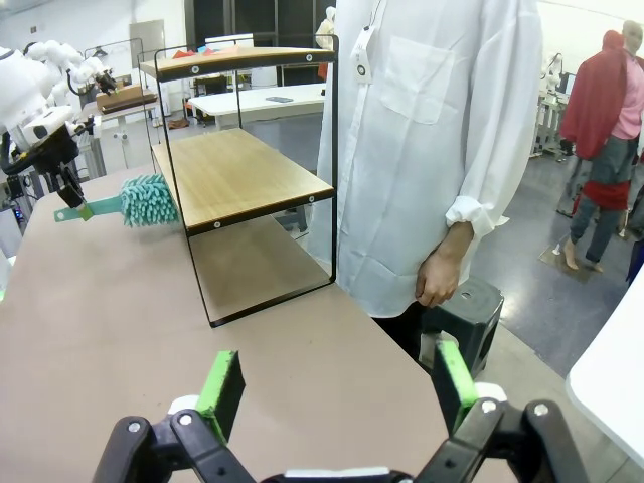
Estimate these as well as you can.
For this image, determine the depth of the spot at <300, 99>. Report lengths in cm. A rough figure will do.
195cm
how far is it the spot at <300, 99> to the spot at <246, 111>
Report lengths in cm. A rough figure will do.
37cm
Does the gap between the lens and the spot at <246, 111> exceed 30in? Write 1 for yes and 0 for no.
1
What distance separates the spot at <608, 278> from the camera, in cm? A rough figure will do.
185cm
